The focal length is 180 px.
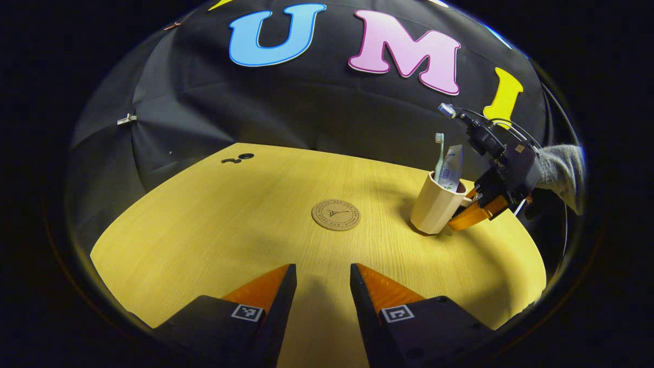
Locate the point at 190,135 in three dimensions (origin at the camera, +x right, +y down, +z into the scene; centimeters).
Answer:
(-55.1, -23.2, 52.2)

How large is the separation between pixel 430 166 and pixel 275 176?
54.5cm

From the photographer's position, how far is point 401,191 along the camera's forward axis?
432 millimetres

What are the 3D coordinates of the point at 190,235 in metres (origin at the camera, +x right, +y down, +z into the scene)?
(-0.229, 0.094, 0.214)

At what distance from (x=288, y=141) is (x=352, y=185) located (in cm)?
32.5

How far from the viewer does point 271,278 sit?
4.27 inches

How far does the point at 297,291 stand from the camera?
0.170 meters

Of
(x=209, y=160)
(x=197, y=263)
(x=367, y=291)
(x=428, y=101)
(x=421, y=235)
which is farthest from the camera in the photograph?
(x=209, y=160)

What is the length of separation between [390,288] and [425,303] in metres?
0.033

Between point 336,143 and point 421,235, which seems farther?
point 336,143

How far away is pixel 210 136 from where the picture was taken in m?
0.566

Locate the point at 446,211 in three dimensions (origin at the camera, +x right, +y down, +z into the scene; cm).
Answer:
(20.5, 5.0, 24.5)

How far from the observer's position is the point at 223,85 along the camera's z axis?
441 millimetres

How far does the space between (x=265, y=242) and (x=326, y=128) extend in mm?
449

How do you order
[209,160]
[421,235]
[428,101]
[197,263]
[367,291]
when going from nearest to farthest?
[367,291], [197,263], [421,235], [428,101], [209,160]

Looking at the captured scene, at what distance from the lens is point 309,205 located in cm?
33.6

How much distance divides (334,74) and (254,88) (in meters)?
0.264

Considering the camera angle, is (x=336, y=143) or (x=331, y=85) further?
(x=336, y=143)

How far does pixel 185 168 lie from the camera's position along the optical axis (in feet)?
1.843

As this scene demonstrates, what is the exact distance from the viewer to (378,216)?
1.078 ft

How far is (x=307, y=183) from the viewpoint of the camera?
0.411m

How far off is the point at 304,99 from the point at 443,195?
0.479 m

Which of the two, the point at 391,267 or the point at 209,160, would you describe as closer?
the point at 391,267
